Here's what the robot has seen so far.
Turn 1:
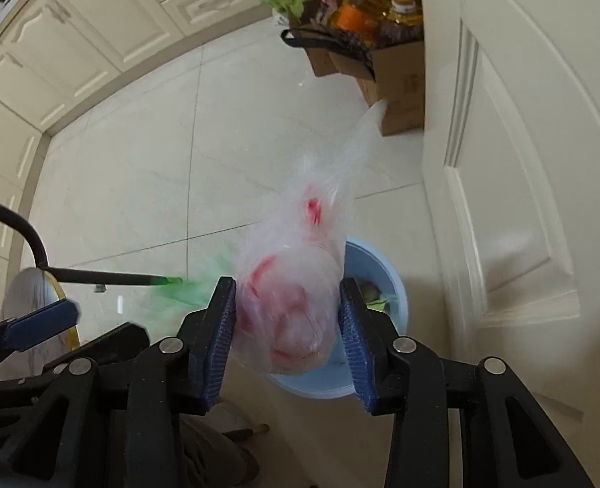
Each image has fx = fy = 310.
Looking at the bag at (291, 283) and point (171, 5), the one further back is point (171, 5).
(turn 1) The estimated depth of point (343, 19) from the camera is 567 mm.
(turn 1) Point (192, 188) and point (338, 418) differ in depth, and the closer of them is point (338, 418).
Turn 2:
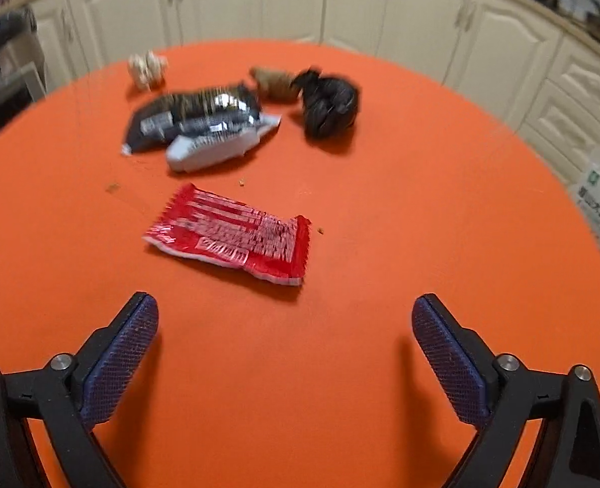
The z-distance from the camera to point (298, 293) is 133 mm.
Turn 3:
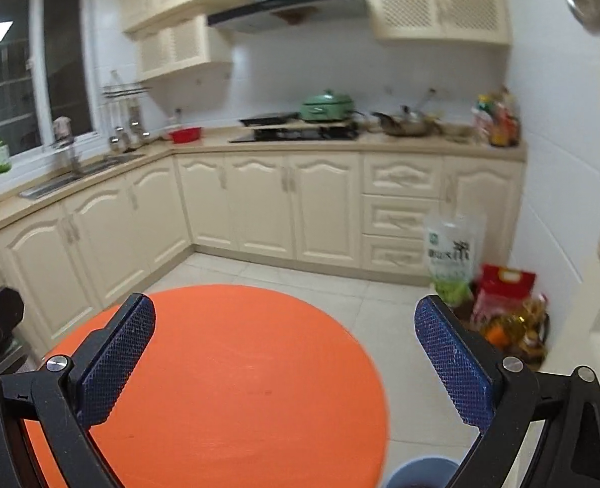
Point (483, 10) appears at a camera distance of 1044 mm.
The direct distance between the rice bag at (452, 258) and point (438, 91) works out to 1024 mm.
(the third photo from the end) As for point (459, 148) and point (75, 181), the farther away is point (75, 181).
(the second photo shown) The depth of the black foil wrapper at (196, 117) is 174 mm.
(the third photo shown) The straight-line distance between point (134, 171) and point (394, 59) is 1734 mm.
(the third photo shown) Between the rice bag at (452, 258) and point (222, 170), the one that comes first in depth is the rice bag at (452, 258).
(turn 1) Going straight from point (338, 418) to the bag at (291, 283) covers 648 mm.
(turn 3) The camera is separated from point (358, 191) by 1552 mm.
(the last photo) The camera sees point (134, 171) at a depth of 1596 mm.
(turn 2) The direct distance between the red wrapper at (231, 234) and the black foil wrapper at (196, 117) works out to 90 mm.
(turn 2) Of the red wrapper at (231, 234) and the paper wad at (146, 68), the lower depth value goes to the red wrapper.
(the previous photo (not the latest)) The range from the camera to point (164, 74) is 230 mm.
